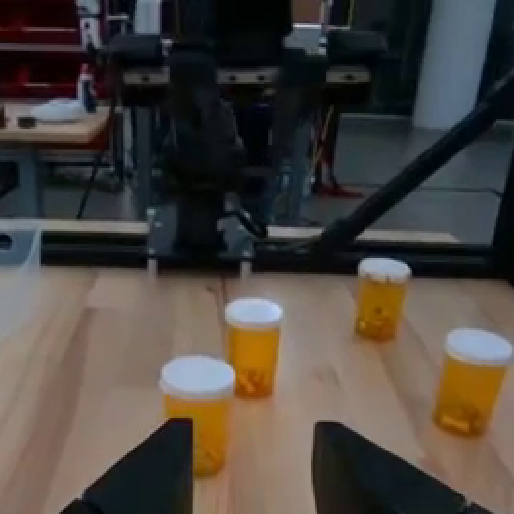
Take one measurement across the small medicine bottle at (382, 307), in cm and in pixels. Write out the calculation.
True size ≈ 7.6 cm
Opposite edges: (380, 341), (385, 259)
Size in pixels = √((385 - 380)² + (341 - 259)²) = 82 px
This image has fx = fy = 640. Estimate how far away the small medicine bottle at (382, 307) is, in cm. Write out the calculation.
Distance from the camera = focal length · true size / size in pixels = 640 · 7.6 / 82 = 59.3 cm
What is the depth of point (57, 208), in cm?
334.0
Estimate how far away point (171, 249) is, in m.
0.735
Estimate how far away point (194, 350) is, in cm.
56.1
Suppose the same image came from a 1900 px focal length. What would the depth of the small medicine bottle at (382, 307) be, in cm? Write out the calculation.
Distance from the camera = focal length · true size / size in pixels = 1900 · 7.6 / 82 = 176.1 cm
